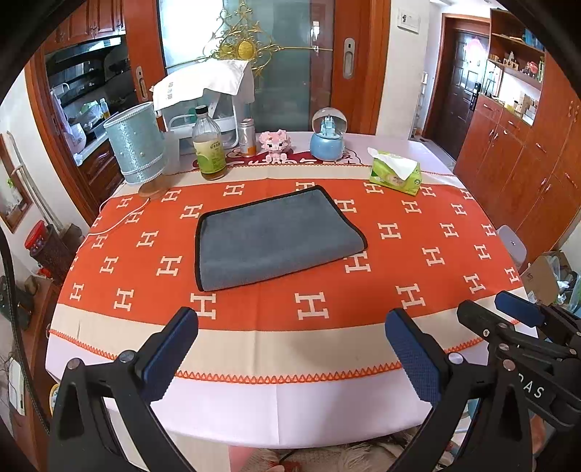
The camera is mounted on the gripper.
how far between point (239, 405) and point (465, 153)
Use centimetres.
256.7
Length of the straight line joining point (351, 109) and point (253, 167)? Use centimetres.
46.6
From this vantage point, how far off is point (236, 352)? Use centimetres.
28.9
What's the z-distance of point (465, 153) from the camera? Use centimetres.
159.0
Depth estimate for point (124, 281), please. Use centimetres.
35.6
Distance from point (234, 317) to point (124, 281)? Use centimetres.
25.3
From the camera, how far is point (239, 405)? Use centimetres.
24.0
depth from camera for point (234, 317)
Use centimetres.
32.4
